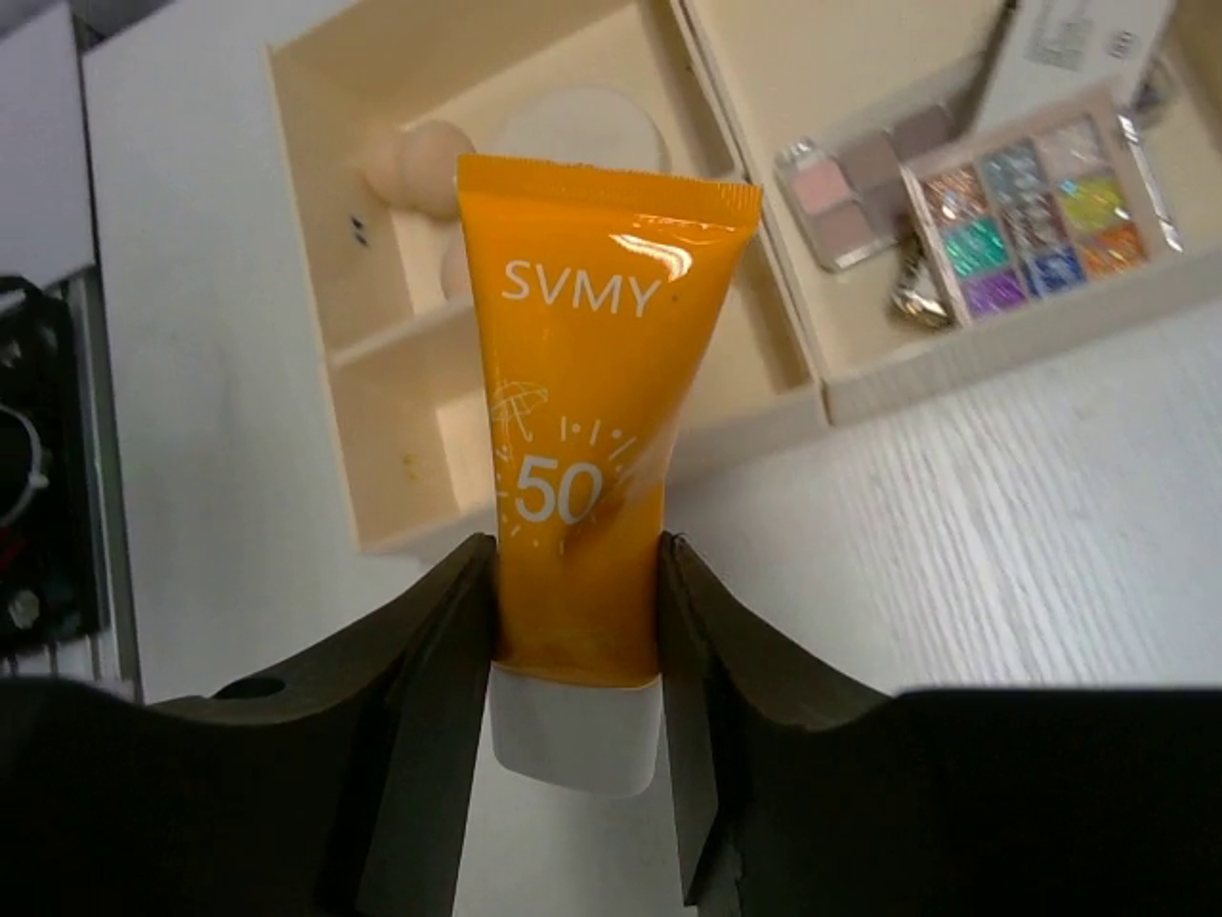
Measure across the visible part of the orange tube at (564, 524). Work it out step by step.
Actual span: about 11.0 cm
Edge pixels: (531, 777), (611, 169)
Apparent span = sqrt((611 - 531)^2 + (777 - 169)^2) = 613 px
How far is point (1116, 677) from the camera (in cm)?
24.5
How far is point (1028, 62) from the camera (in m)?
0.25
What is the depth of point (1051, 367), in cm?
26.6
